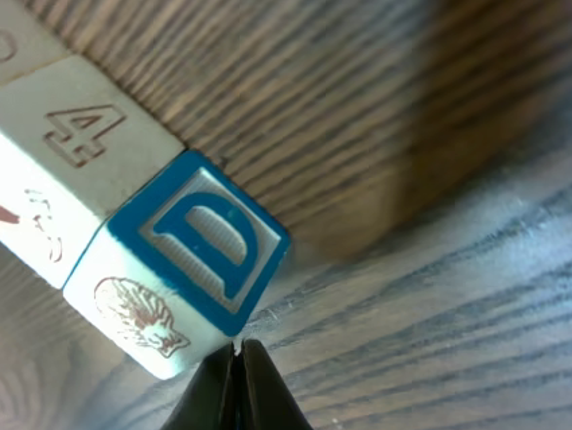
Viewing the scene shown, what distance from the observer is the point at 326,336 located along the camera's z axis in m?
0.112

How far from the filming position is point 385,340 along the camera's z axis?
0.105 metres

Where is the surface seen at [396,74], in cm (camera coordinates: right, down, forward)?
(1.7, -2.2, 7.1)

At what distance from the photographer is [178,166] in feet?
0.283

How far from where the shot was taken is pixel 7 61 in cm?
7.6

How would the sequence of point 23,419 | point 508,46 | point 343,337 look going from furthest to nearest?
1. point 23,419
2. point 343,337
3. point 508,46

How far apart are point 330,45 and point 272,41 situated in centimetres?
1.0

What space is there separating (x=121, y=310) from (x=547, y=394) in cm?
8.8

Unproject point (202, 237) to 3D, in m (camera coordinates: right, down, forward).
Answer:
(-0.016, 0.004, 0.081)

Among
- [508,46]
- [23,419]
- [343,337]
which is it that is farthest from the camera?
[23,419]

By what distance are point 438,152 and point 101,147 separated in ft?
0.196

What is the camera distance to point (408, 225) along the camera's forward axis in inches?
3.37

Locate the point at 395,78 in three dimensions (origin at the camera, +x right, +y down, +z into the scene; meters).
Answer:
(0.017, -0.022, 0.071)

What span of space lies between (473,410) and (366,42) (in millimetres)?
88

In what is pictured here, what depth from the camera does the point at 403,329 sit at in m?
0.101

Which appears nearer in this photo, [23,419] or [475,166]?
[475,166]

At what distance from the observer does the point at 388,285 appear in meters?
0.095

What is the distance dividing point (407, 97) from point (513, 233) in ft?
0.099

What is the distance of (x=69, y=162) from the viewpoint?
72mm

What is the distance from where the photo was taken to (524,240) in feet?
0.261

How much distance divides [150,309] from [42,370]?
6.48 inches

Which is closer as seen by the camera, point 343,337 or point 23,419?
point 343,337
